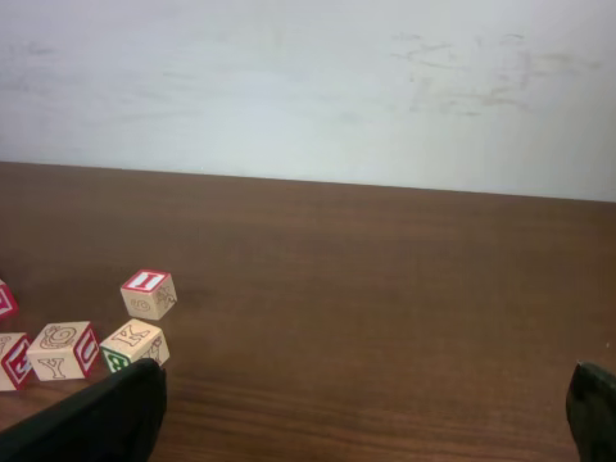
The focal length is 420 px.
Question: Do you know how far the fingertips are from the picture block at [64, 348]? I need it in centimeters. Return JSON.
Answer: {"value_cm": 28.7}

